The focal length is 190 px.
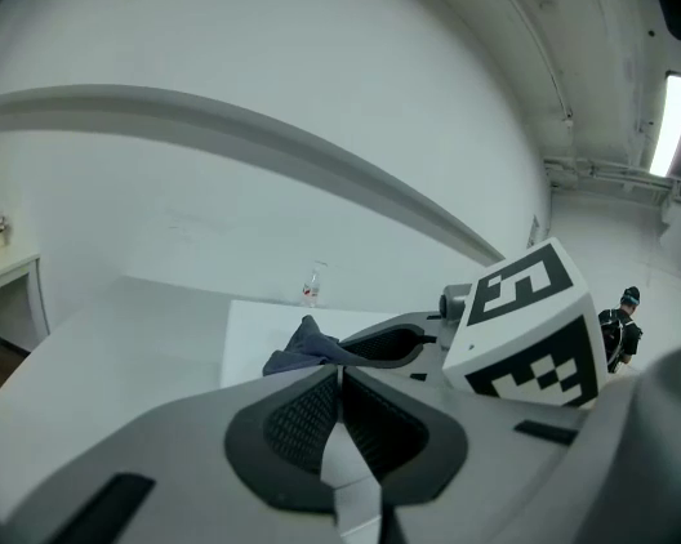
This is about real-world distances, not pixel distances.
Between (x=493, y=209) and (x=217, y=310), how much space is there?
1.978 meters

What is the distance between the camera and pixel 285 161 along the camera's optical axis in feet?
2.477

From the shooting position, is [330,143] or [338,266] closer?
[330,143]

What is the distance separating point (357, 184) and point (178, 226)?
82.5 centimetres

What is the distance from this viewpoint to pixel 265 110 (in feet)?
1.774

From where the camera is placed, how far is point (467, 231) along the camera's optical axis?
134.3 cm

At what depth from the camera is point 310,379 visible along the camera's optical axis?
0.090 m

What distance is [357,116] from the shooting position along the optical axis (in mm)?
686

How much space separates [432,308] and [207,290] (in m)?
1.563

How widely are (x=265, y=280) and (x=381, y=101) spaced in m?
0.980

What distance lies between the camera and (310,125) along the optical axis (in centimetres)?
62.2

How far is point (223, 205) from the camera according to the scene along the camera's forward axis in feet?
2.320

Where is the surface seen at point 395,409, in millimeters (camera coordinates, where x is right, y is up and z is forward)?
(21, -52, 63)

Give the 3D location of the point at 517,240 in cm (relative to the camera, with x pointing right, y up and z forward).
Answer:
(204.8, 37.8, 178.7)

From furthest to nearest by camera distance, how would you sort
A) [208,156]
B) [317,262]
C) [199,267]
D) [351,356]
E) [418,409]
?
[317,262] > [199,267] > [208,156] > [351,356] > [418,409]

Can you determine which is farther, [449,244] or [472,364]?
[449,244]

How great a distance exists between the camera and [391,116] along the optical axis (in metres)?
0.748

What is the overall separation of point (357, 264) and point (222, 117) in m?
0.936

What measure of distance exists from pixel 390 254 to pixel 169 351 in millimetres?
1105

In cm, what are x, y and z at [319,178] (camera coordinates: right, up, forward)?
(-9.7, 42.6, 83.8)

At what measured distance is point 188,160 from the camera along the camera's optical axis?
59.1 cm

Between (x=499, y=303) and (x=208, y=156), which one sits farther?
(x=208, y=156)

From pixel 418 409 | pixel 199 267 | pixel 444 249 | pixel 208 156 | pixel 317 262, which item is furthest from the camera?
pixel 444 249
